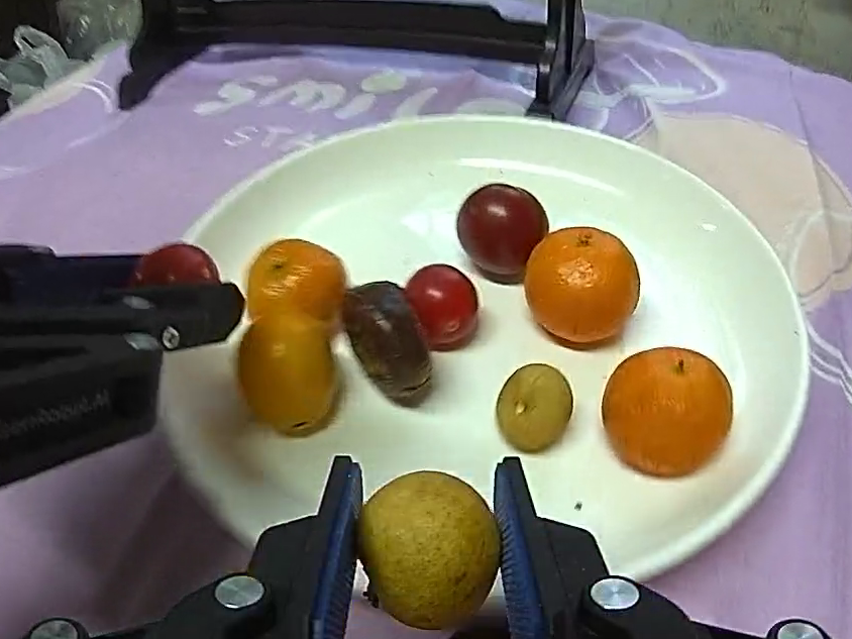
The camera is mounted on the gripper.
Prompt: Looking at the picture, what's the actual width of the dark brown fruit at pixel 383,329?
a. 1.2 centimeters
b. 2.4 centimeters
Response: b

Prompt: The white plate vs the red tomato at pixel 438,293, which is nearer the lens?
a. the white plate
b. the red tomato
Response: b

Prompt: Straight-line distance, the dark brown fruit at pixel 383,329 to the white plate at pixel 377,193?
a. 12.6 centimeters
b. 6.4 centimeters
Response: a

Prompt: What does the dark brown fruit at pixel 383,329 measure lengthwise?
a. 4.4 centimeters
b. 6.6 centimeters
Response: a

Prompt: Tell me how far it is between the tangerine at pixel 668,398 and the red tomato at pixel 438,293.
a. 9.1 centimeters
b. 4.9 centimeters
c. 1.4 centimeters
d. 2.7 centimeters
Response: a

